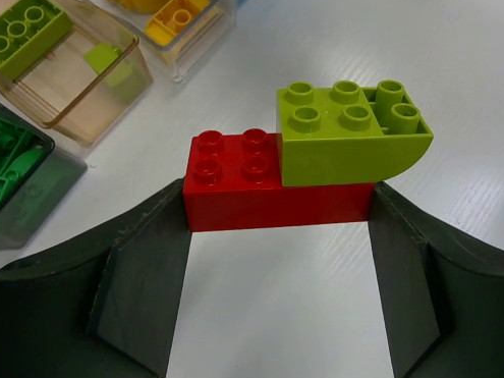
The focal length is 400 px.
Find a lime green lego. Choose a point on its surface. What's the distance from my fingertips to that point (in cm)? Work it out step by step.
Where the fingertips would meet: pixel (281, 190), depth: about 14.9 cm
Lime green lego: pixel (346, 135), depth: about 12.1 cm
Ahead = object depth - fingertip depth = 12.1 - 14.9 = -2.8 cm
Right of the fingertips: about 2.1 cm
Down from the fingertips: about -2.0 cm
Straight-line distance = sqrt(ahead^2 + right^2 + down^2) = sqrt((-2.8)^2 + 2.1^2 + (-2.0)^2) = 4.0 cm
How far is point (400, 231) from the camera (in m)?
0.101
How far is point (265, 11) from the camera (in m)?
0.344
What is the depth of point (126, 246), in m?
0.089
